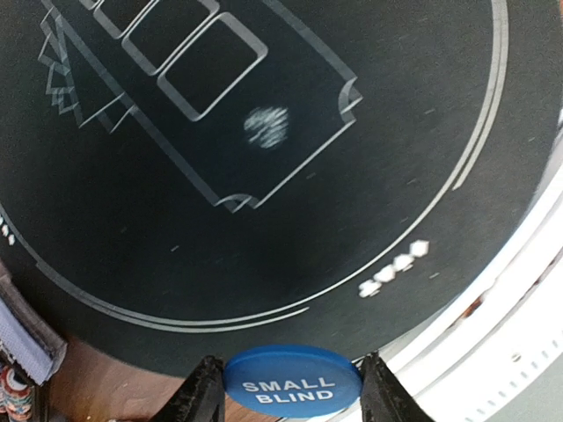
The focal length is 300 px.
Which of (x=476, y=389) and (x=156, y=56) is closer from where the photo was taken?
(x=156, y=56)

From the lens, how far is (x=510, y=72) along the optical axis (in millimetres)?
109

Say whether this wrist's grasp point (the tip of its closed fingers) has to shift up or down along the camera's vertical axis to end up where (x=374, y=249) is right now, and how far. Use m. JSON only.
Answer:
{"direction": "up", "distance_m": 0.038}

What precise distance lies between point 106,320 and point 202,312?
80 mm

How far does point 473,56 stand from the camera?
0.360ft

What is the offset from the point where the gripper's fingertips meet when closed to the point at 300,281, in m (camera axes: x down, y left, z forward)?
(-0.021, -0.004, 0.054)

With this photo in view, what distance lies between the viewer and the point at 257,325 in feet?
0.517

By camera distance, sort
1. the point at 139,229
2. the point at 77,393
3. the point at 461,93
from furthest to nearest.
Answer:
1. the point at 77,393
2. the point at 139,229
3. the point at 461,93

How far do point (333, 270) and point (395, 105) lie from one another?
8.4 cm

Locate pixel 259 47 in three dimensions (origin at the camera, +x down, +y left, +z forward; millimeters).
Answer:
(-79, 14, 119)

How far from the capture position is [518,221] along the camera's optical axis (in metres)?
0.128

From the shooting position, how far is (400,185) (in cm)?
13.0

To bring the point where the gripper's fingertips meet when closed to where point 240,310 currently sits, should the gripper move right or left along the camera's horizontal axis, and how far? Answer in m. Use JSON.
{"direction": "left", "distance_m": 0.028}

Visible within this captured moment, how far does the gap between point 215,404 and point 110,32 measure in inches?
7.32

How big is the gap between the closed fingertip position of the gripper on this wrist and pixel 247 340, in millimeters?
74

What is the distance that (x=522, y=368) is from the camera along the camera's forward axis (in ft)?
0.498

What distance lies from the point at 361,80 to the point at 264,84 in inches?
1.72

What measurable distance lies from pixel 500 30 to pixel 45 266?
32.4 cm

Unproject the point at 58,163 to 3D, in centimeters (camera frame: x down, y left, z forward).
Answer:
(-3.5, 14.5, 14.4)

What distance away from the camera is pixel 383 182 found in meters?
0.131

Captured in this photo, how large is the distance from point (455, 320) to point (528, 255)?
0.059 m

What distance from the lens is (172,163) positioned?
13.8cm

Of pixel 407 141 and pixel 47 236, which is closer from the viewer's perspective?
pixel 407 141

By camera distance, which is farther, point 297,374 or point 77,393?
point 77,393

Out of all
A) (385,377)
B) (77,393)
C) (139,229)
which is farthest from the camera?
(77,393)

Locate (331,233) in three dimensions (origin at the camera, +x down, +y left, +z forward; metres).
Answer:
(0.007, -0.020, 0.140)

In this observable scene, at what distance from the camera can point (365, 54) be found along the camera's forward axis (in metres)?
0.116
